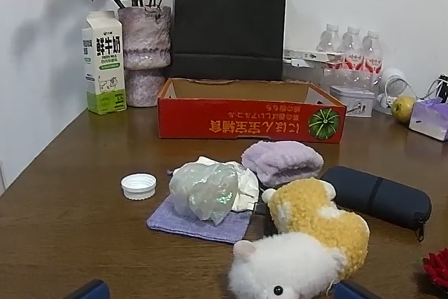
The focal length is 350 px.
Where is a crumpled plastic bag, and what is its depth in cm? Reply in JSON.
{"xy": [210, 191], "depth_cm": 32.8}
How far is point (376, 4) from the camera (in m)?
0.809
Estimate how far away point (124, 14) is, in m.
0.697
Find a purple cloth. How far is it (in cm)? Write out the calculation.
Location: (198, 224)
Edges: (153, 212), (246, 229)
Apparent size = √((246 − 153)² + (229 − 212)²) = 95 px
Real size ≈ 9.9 cm
Distance = focal length × real size / apparent size = 350 × 9.9 / 95 = 36.5 cm
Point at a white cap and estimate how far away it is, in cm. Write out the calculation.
Location: (139, 186)
Edges: (121, 186), (156, 186)
Apparent size = 156 − 121 = 35 px
Real size ≈ 4.1 cm
Distance = focal length × real size / apparent size = 350 × 4.1 / 35 = 41.0 cm
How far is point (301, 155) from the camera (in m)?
0.411
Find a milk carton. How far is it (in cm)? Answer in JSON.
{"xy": [104, 66], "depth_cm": 70.6}
